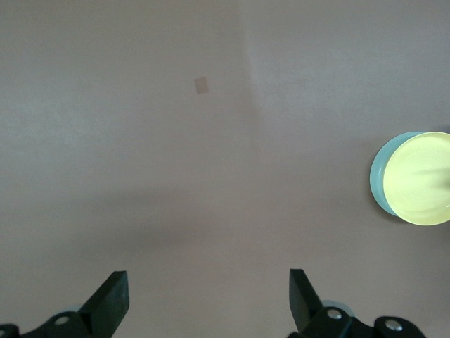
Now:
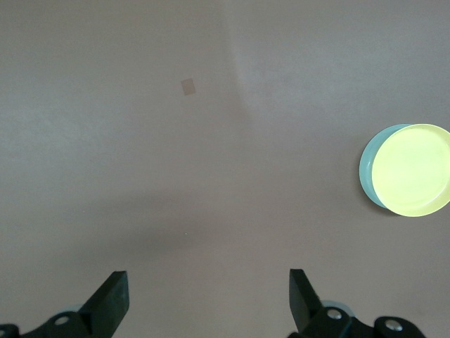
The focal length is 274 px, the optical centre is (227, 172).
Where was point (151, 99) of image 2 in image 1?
[163, 96]
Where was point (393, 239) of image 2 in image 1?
[401, 247]
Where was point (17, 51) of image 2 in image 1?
[30, 43]
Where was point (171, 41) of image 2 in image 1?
[186, 39]
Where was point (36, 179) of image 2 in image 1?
[43, 173]
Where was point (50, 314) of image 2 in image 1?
[51, 314]
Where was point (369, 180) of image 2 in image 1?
[380, 187]
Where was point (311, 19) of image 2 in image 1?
[328, 22]
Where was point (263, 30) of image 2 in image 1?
[279, 31]
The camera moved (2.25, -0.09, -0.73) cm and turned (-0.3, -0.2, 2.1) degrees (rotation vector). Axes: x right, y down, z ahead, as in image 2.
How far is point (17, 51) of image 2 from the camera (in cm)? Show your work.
Same point in image 1: (30, 43)
Lens distortion: small
Without the rotation = (30, 43) rotated by (0.3, 0.2, -2.1) degrees = (26, 49)
Disparity in x = 26 − 17 = 9 px, too small to triangulate
Depth ≈ 53.0 cm
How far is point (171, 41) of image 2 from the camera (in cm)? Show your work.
Same point in image 1: (186, 39)
Lens distortion: small
Without the rotation = (186, 39) rotated by (0.3, 0.2, -2.1) degrees = (182, 39)
Disparity in x = 182 − 171 = 11 px
Pixels from centre = 182 − 227 = -45 px
Depth = (focal length × move right − pixels from centre × move ahead) / disparity = (274 × 2.25 − (-45) × (-0.73)) / 11 = (616.5 − 32.85) / 11 = 583.65 / 11 = 53.1 cm
